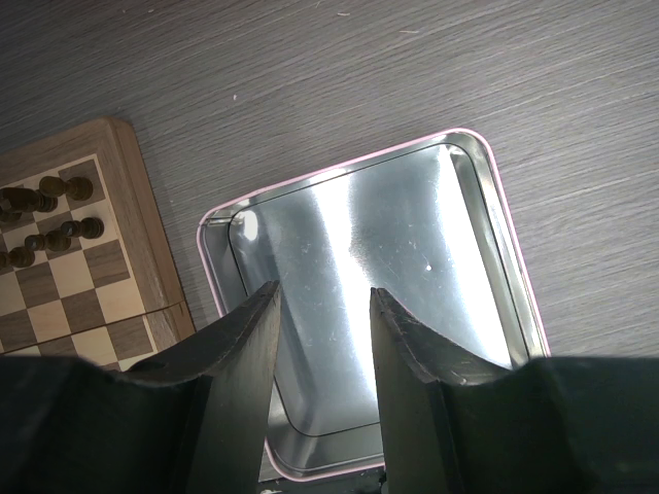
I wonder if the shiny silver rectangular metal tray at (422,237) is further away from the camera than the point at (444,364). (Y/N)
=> Y.
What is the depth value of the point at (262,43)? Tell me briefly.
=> Around 28.8 cm.
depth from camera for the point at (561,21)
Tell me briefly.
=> Close to 26.0 cm.
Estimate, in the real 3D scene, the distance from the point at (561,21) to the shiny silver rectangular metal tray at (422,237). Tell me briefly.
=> roughly 16.6 cm
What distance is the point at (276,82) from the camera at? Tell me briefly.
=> Somewhere near 28.9 cm.
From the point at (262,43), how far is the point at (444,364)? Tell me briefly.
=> Close to 27.8 cm.
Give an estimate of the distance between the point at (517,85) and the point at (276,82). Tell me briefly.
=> Around 16.5 cm.
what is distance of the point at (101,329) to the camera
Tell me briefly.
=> About 29.6 cm from the camera.
